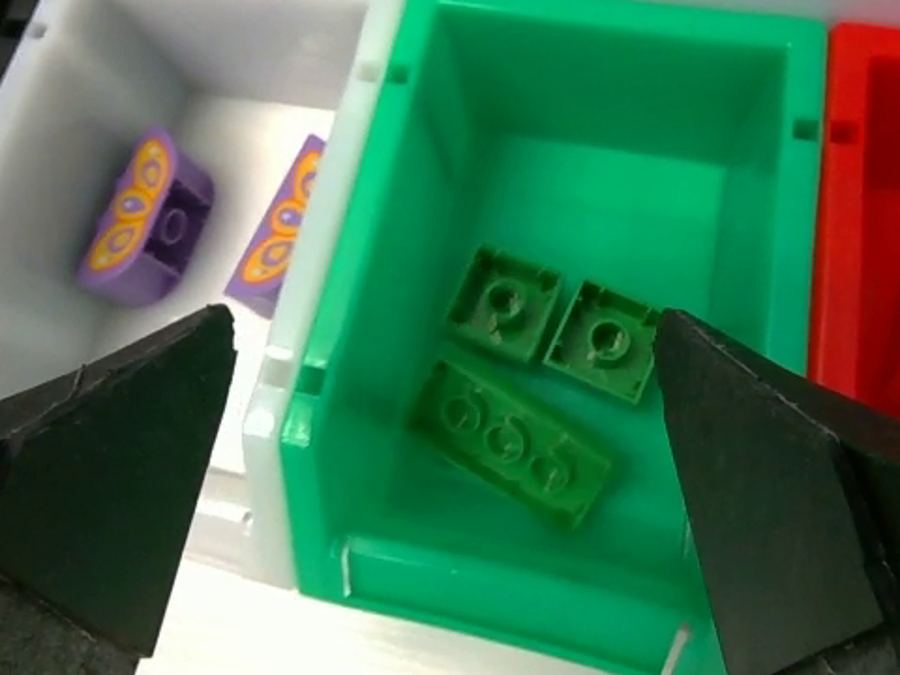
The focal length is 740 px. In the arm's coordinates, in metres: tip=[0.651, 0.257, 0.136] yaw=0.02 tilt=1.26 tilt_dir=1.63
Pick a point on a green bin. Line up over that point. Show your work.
Green bin: pixel (602, 34)
Where the gripper would land: (493, 405)
Gap right in the image: about 0.040 m
Gap up in the image: about 0.097 m
Image right, in the arm's axes = (cos(yaw), sin(yaw)) = (cos(0.02), sin(0.02)) = (1.000, 0.020)
Image up, in the arm's axes = (-sin(yaw), cos(yaw)) = (-0.020, 1.000)
Move = gap right * image right + gap up * image up = 0.040 * (1.000, 0.020) + 0.097 * (-0.020, 1.000) = (0.038, 0.098) m
Target = tip + move = (0.651, 0.257) + (0.038, 0.098) = (0.689, 0.355) m
Distance to move = sqrt(0.038^2 + 0.098^2) = 0.105 m
Lined up before moving (within 0.02 m)? 0.105 >= 0.02, so no
